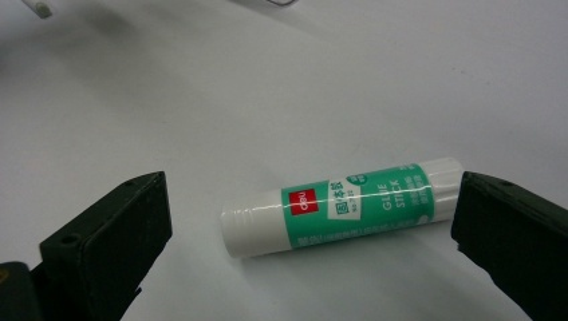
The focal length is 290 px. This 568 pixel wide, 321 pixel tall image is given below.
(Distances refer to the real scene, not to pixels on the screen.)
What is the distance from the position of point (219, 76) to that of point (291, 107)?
63 mm

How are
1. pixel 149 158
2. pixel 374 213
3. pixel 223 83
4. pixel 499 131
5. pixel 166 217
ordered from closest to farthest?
pixel 166 217, pixel 374 213, pixel 499 131, pixel 149 158, pixel 223 83

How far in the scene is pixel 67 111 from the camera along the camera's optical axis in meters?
0.212

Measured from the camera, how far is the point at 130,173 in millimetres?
170

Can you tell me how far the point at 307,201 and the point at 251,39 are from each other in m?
0.156

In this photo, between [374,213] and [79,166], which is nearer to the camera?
[374,213]

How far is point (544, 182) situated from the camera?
0.420 ft

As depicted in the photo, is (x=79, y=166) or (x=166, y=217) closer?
(x=166, y=217)

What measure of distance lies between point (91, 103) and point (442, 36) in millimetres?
249

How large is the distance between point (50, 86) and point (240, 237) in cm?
22.8

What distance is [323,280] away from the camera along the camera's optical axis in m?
0.121

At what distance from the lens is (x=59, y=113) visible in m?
0.212

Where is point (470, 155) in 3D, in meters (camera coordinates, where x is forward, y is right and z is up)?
(0.141, 0.091, 0.002)

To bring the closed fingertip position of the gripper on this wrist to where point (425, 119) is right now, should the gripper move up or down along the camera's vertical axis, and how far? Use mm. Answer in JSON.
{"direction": "up", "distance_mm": 28}

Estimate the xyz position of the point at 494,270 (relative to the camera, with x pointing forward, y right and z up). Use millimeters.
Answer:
(74, 54, -29)

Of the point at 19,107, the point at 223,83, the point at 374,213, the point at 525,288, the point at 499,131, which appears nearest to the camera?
the point at 525,288

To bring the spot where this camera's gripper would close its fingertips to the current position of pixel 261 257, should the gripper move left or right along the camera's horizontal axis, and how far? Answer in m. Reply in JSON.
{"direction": "left", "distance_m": 0.019}

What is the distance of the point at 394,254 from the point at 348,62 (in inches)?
4.92

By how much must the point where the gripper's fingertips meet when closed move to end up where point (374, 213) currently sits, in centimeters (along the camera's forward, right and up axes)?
(0.1, 2.6, -1.4)

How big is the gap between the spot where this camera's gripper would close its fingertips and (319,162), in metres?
0.042

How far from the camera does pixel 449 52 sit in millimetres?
181

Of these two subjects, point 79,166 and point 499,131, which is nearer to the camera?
point 499,131

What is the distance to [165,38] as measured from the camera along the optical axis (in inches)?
9.60

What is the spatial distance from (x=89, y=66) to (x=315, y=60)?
18.9cm

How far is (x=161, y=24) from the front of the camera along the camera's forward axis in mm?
257

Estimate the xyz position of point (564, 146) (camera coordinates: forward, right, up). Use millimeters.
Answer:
(136, 132, 6)

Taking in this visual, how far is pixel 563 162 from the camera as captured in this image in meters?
0.132
